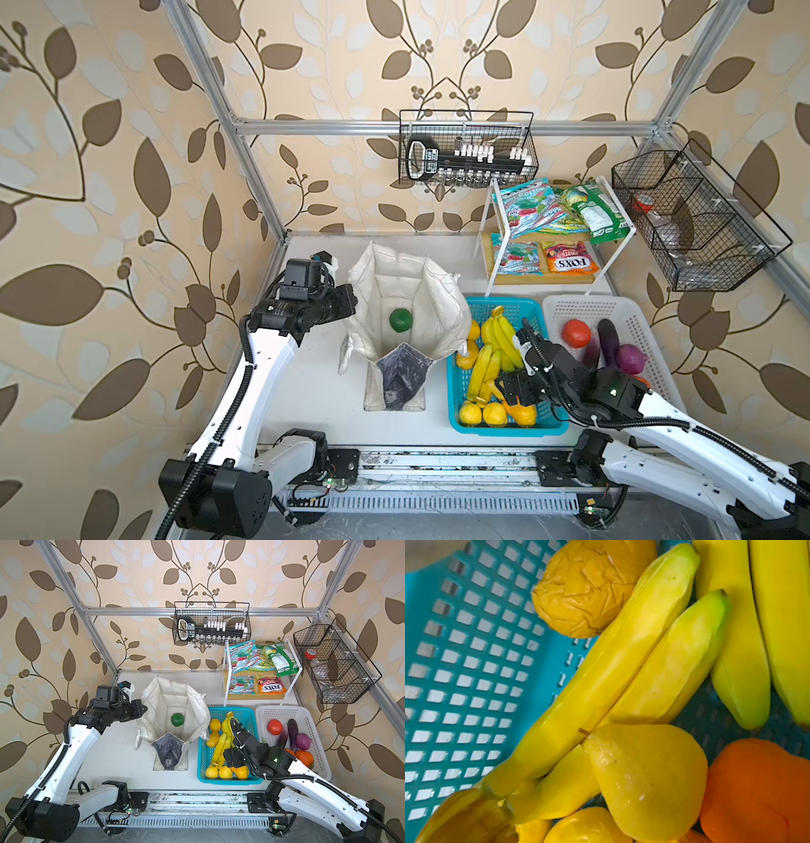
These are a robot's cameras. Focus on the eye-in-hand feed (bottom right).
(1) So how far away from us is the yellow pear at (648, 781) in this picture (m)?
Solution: 0.151 metres
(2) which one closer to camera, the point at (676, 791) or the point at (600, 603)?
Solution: the point at (676, 791)
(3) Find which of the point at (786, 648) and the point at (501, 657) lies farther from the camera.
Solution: the point at (501, 657)
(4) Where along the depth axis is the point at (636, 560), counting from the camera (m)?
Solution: 0.196 metres
